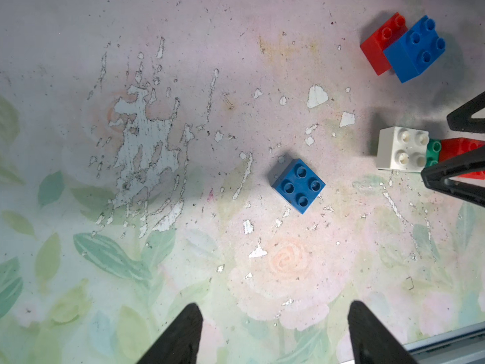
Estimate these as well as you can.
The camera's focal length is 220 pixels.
From the wrist camera view, how far is the blue brick at pixel x=298, y=185 from the fingertips? Give it in m. Answer in JSON.
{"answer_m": 0.101}

From the wrist camera view, how far is the white brick at pixel x=402, y=149 from the fingertips? Give it in m. Answer in JSON.
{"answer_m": 0.156}

